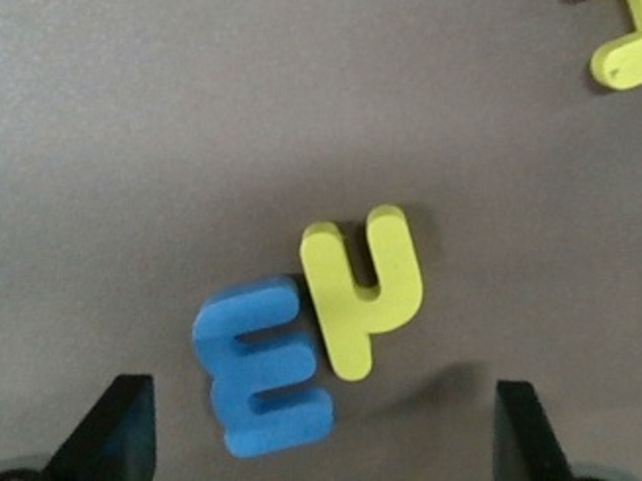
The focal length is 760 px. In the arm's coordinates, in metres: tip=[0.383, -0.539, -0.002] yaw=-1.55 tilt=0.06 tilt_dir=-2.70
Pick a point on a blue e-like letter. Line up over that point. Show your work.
Blue e-like letter: at (258, 366)
Where the gripper would land: (323, 431)
Offset right in the image ≈ -0.014 m
Offset up in the image ≈ 0.015 m
Image right, in the arm's axes = (cos(yaw), sin(yaw)) = (cos(-1.55), sin(-1.55)) = (0.021, -1.000)
Image up, in the arm's axes = (-sin(yaw), cos(yaw)) = (1.000, 0.021)
Move = offset right × image right + offset up × image up = -0.014 × (0.021, -1.000) + 0.015 × (1.000, 0.021) = (0.015, 0.014) m
New position = tip + move = (0.383, -0.539) + (0.015, 0.014) = (0.398, -0.525) m
Distance to move = √(0.015² + 0.014²) = 0.021 m
Already lined up (within 0.02 m)? 0.021 ≥ 0.02, so no
